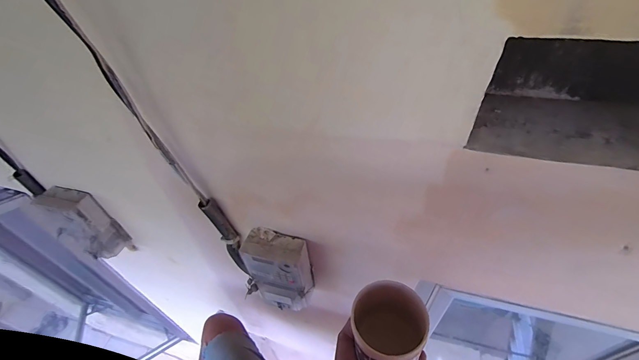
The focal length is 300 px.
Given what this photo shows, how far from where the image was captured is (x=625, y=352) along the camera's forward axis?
0.622 metres

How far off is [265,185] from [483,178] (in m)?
0.308

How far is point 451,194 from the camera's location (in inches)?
15.14

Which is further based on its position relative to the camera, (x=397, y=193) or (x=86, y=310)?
(x=86, y=310)

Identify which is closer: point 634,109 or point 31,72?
point 634,109

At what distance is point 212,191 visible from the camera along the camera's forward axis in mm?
544

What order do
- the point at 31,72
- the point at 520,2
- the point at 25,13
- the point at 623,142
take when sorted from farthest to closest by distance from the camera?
the point at 31,72 > the point at 25,13 > the point at 623,142 > the point at 520,2

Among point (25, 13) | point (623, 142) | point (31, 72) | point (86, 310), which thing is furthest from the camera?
point (86, 310)

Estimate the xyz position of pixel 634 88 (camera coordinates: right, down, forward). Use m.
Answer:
(0.377, -0.109, 0.360)

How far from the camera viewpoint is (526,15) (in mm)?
234

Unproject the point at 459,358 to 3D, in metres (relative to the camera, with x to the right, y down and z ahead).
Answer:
(1.082, 1.377, 2.326)

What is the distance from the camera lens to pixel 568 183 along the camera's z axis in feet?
1.085

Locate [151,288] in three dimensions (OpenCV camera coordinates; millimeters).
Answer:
(-519, 335, 928)

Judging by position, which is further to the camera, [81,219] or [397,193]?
[81,219]

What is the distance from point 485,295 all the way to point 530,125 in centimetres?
36.3

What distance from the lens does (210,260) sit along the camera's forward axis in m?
0.986

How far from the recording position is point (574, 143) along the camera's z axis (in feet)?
1.083

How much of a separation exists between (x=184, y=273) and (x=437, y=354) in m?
2.322

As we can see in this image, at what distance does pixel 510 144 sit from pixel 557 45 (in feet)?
0.445

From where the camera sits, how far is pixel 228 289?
3.417ft

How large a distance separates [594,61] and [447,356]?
261.4 cm

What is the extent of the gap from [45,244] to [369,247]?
123.9 cm

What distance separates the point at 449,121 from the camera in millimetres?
319
